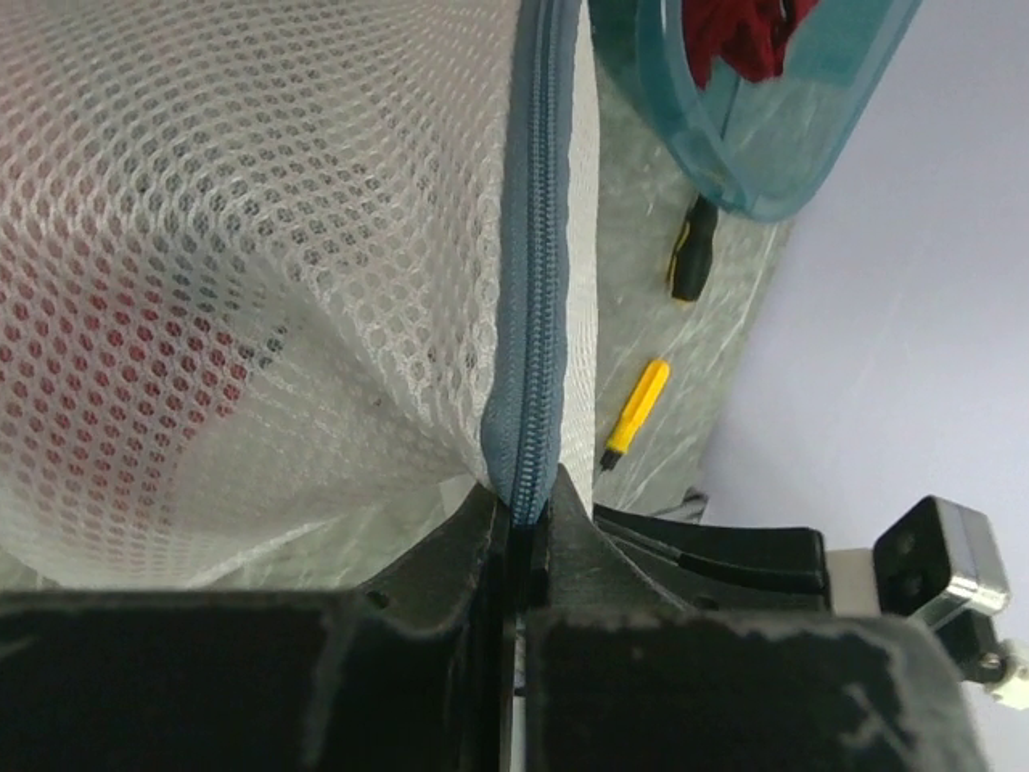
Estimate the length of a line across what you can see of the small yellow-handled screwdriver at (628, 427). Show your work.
True span ~ 10.1 cm
Edge pixels: (607, 470), (662, 361)
Span in the image = sqrt((662 - 607)**2 + (470 - 361)**2) = 122 px
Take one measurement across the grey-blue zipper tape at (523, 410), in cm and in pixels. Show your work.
True span ~ 1.0 cm
Edge pixels: (502, 259), (567, 264)
Span in the image = sqrt((567 - 502)**2 + (264 - 259)**2) = 65 px
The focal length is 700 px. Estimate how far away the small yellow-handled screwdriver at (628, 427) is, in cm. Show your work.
Distance = focal length * true span / span in the image = 700 * 10.1 / 122 = 58.0 cm
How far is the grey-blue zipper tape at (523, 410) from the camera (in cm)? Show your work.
Distance = focal length * true span / span in the image = 700 * 1.0 / 65 = 10.8 cm
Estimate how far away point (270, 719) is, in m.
0.030
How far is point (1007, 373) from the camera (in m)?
0.626
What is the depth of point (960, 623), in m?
0.236
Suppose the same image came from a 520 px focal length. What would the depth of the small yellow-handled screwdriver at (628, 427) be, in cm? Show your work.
Distance = focal length * true span / span in the image = 520 * 10.1 / 122 = 43.0 cm
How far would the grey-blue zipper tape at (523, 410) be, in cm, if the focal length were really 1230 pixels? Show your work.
Distance = focal length * true span / span in the image = 1230 * 1.0 / 65 = 18.9 cm
